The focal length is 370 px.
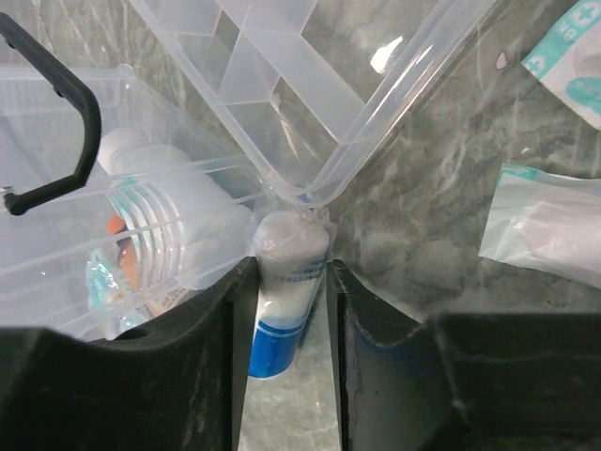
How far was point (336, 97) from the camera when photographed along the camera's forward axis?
129mm

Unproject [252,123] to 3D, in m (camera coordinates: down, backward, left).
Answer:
(-0.045, -0.169, 0.025)

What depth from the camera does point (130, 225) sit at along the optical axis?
133mm

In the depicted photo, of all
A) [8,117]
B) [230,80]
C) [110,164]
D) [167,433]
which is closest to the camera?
[167,433]

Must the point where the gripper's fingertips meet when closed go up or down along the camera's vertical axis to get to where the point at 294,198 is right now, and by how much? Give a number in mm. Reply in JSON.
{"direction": "up", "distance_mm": 26}

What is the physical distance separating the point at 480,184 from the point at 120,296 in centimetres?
12.5

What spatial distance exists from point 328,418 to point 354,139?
5.93 inches

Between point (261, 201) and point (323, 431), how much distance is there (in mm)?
132

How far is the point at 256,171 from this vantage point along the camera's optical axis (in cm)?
17.0

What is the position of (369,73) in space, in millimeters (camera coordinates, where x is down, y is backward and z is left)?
(-50, -123, -21)

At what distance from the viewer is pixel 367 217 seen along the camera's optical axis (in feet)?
0.462

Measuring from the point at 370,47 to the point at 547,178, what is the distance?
0.068 m

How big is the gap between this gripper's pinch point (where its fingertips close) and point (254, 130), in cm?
6.6

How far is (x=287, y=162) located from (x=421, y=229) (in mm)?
65

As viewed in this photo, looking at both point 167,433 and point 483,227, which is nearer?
point 167,433

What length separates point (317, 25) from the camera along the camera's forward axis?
0.431ft

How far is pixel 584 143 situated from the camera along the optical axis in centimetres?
9.0

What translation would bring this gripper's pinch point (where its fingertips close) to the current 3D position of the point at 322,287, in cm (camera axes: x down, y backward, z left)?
(1.3, -2.0, -1.0)

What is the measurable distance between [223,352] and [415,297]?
7.5 centimetres

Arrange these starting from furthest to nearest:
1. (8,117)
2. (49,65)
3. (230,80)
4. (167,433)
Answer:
(8,117) > (230,80) > (49,65) > (167,433)

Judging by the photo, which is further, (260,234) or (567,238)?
(260,234)

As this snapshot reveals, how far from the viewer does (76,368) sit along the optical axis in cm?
4.2

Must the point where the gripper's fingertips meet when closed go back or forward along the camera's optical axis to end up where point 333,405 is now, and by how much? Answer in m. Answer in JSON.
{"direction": "forward", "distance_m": 0.039}

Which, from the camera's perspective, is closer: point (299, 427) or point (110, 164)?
point (110, 164)

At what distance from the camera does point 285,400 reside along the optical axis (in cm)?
21.9

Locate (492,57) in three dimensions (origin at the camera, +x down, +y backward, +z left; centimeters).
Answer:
(-4.4, -9.8, -5.0)

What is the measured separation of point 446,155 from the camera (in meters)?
0.114
